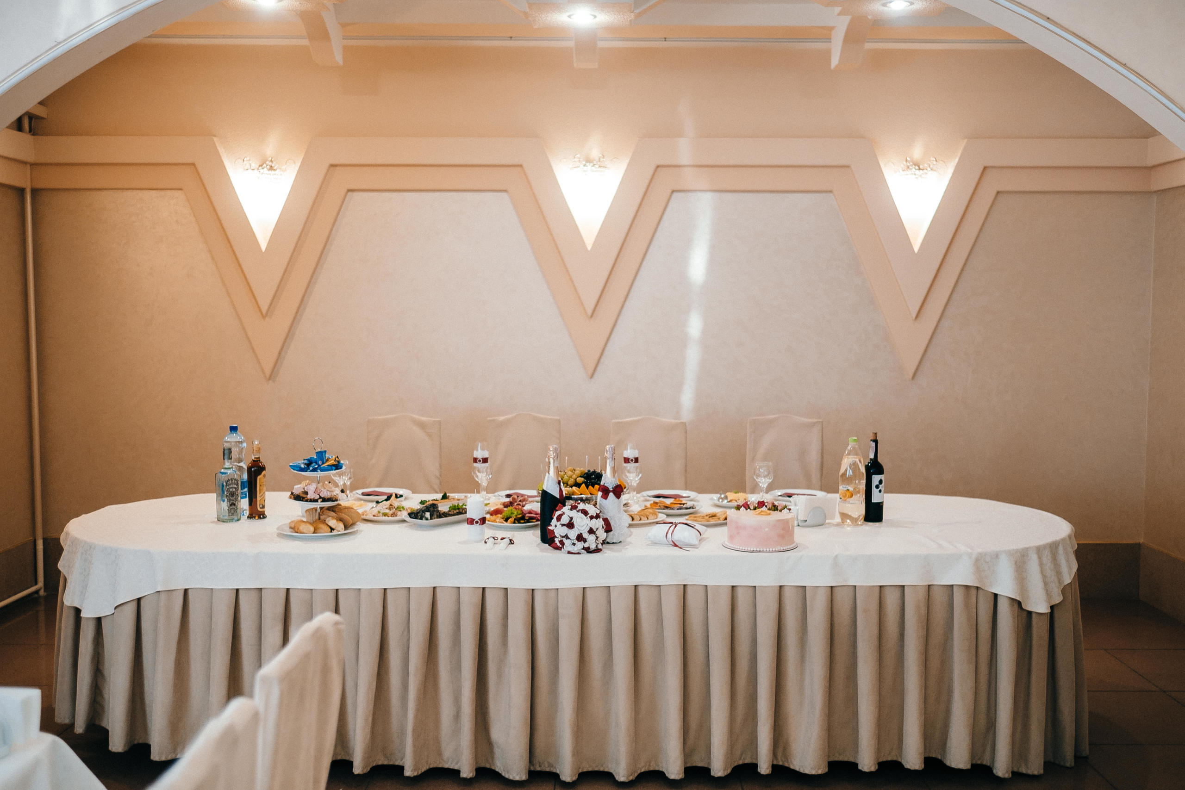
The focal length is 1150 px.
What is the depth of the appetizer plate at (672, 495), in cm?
466.9
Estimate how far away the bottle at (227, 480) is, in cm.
433.3
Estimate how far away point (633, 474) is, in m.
4.568
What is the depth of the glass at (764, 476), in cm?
480.2
